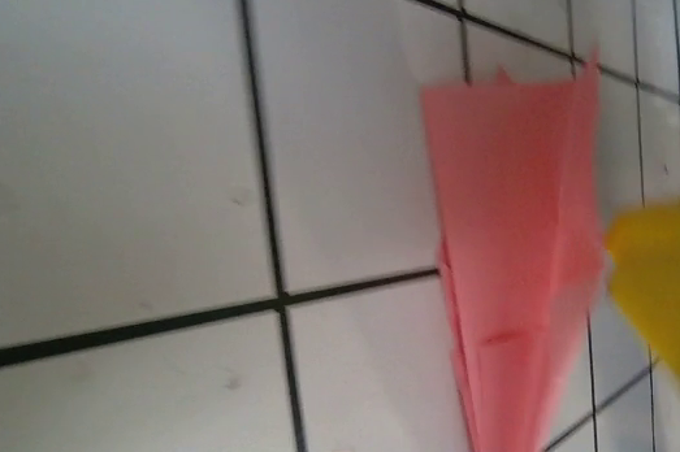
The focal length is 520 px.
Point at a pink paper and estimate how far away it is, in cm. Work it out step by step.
Pixel: (512, 147)
Endpoints: (509, 80), (545, 431)
Span in the image = √((545 - 509)² + (431 - 80)²) = 353 px
Real span ≈ 16.8 cm
Depth = focal length × real span / span in the image = 520 × 16.8 / 353 = 24.7 cm
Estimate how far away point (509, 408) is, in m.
0.23
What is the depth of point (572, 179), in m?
0.28
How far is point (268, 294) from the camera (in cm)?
14.3
